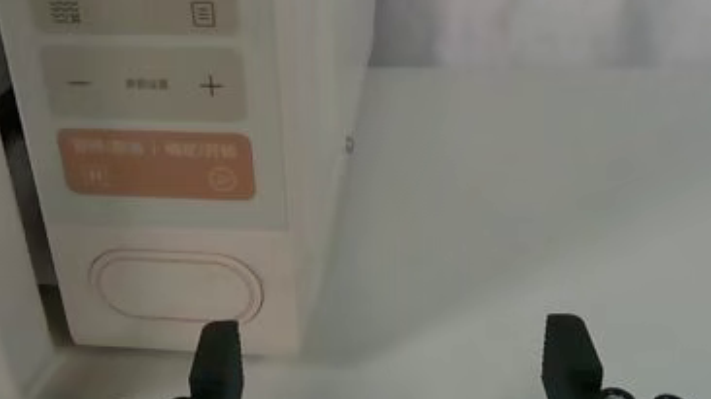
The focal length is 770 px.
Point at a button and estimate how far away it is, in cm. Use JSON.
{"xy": [177, 287], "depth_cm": 24.3}
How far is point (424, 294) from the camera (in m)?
0.302
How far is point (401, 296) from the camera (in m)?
0.300
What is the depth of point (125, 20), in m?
0.205
